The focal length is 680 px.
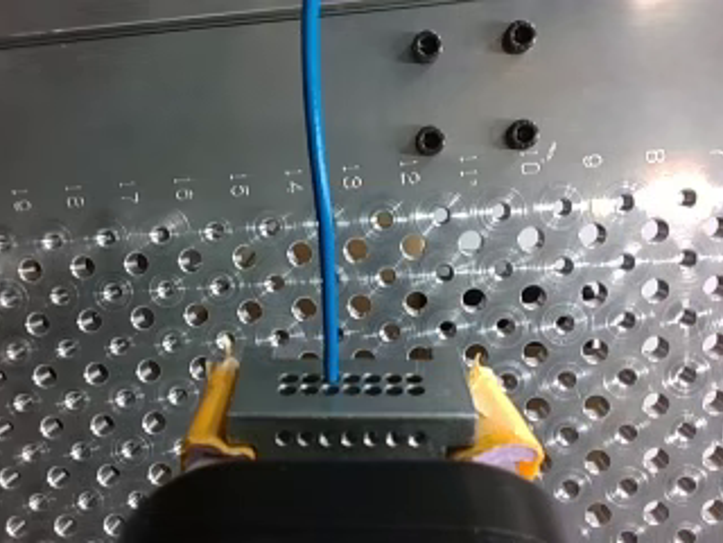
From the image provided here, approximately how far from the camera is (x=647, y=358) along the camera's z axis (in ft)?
0.778

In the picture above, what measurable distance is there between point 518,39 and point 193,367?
16.0 cm

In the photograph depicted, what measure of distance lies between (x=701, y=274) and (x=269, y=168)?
5.92 inches

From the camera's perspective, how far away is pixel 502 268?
23.7 cm

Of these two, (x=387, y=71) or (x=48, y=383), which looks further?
(x=48, y=383)

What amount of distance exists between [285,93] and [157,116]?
0.151 feet

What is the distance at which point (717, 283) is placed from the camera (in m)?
0.233

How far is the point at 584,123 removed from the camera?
229 mm

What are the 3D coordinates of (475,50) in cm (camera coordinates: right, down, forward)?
(3.7, -7.2, 22.8)

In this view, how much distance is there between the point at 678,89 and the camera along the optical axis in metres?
0.225

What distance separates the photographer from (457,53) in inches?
8.98

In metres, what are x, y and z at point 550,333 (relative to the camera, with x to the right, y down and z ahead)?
(0.065, 0.022, 0.238)

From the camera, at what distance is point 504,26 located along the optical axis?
0.226m

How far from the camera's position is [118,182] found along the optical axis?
0.241 m

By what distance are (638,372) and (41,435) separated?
220mm

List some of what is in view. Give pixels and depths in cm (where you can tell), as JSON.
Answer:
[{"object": "tabletop", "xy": [654, 340], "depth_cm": 23.8}, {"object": "thin blue cable", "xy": [319, 170]}, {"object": "grey perforated connector block", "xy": [353, 397]}]

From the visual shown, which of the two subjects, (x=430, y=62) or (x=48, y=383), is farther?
(x=48, y=383)
